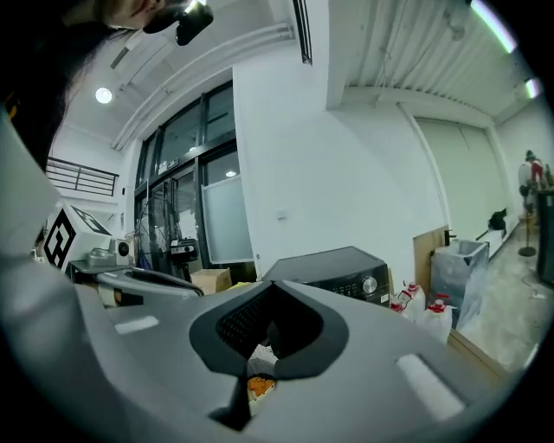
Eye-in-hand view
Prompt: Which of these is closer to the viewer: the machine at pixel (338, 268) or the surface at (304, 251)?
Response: The machine at pixel (338, 268), it seems.

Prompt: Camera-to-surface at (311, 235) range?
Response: I'd estimate 1.23 m.

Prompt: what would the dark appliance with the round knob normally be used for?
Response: It looks like a washing machine, so it'd be for washing clothes.

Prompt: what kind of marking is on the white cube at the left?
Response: A black and white square fiducial-style marker.

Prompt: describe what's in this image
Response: A fisheye wrist view down a grey gripper with black fingers, facing a white-walled room with tall dark-framed windows, a dark appliance with a control knob, and some white jugs with red caps on the right.

